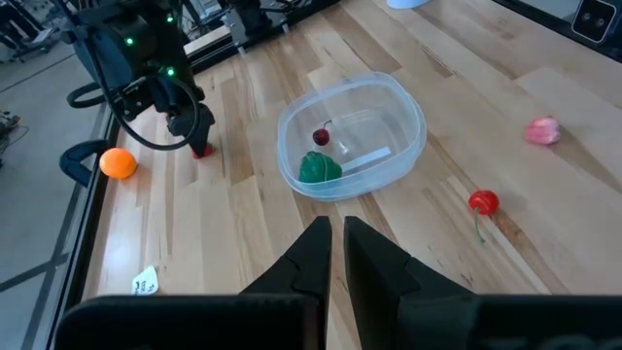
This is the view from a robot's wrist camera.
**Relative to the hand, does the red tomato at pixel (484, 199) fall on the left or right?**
right

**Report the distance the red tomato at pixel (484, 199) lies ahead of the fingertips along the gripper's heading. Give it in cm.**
17.1cm

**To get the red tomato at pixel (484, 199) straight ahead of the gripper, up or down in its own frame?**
down

